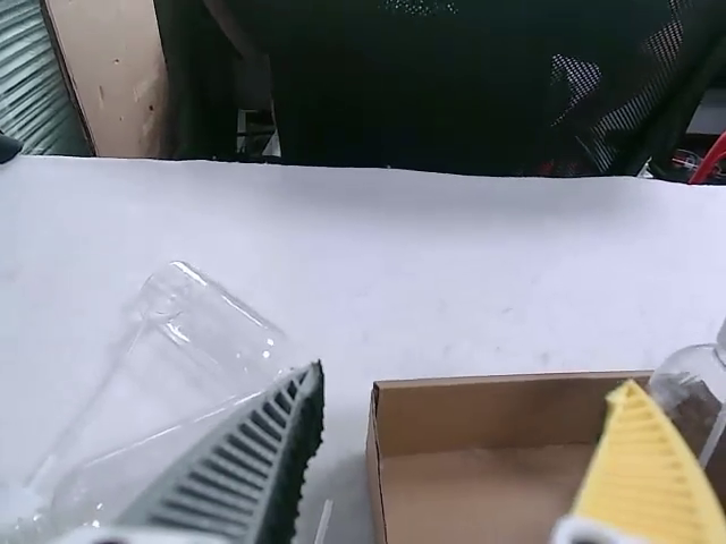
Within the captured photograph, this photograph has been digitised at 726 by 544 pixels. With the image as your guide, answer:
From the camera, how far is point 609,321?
12.97 inches

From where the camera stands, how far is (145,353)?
284mm

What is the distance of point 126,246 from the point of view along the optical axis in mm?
353

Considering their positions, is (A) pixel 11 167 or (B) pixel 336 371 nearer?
(B) pixel 336 371

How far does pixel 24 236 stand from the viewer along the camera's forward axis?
0.35 m

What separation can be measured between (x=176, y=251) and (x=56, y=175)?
0.484 ft

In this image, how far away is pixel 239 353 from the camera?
28.8 centimetres

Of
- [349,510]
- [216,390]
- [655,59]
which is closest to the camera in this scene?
[349,510]

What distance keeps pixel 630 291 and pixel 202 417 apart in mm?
288

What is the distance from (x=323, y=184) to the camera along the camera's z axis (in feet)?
1.42

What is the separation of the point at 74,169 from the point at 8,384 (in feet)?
0.73

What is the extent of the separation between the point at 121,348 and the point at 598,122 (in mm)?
487

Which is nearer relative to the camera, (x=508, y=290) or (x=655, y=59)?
(x=508, y=290)

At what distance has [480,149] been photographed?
1.801 ft

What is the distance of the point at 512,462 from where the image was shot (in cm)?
24.6

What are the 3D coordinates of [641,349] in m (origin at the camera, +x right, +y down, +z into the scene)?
(0.169, 0.047, 0.312)

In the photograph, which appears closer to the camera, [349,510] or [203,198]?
[349,510]

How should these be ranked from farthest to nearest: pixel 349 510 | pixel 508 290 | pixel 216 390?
1. pixel 508 290
2. pixel 216 390
3. pixel 349 510

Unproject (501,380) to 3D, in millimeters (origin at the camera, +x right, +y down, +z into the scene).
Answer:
(60, 47, 224)

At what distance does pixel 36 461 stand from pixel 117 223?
188mm

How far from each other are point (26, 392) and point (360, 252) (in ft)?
0.70

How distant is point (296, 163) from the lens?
0.60 meters

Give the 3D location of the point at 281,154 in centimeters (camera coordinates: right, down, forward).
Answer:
(-9.7, -14.0, 60.3)
